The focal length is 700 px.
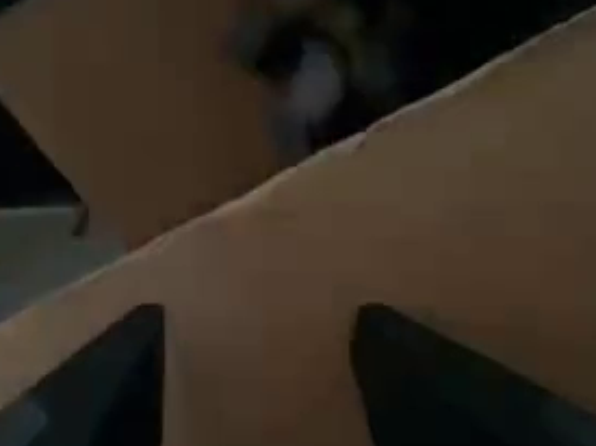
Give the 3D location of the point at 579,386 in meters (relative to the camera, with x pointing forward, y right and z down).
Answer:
(0.108, 0.040, 0.024)

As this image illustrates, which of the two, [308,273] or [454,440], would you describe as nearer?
[454,440]

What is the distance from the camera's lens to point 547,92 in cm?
11.0

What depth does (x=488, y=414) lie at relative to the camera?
74 millimetres

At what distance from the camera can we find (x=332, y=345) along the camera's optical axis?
109mm

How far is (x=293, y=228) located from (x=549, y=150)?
40 millimetres

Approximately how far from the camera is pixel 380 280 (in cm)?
11.0

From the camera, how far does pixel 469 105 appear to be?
0.109 meters

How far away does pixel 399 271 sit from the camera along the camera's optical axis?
4.35 inches

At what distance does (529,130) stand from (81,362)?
0.073 meters

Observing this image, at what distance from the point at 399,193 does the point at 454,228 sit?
1.0cm

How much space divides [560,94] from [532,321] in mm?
34

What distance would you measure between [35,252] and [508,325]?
2522 millimetres

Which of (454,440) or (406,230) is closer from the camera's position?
(454,440)

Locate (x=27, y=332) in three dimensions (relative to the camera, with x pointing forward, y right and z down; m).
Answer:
(0.105, -0.042, 0.017)

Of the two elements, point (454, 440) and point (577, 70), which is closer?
point (454, 440)

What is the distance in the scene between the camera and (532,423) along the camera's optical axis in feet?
0.236

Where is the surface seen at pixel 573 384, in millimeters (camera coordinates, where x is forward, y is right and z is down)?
(108, 39, 23)

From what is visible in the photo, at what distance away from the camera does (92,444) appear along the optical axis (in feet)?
0.205

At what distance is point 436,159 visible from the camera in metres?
0.109

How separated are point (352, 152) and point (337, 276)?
0.019 metres
